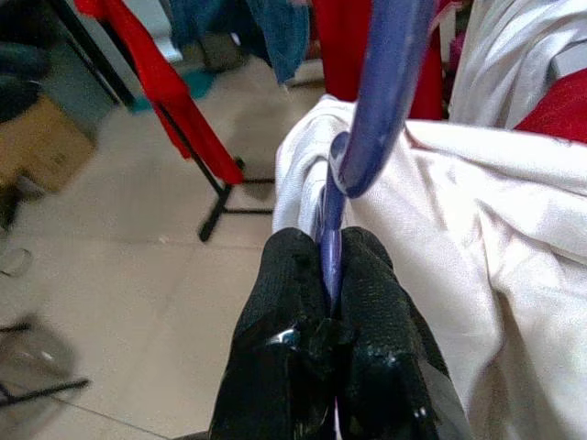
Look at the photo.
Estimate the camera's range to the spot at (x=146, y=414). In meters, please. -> 0.921
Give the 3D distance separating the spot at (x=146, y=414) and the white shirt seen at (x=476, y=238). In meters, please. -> 1.011
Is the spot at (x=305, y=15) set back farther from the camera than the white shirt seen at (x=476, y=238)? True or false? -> true
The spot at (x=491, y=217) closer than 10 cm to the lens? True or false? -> false
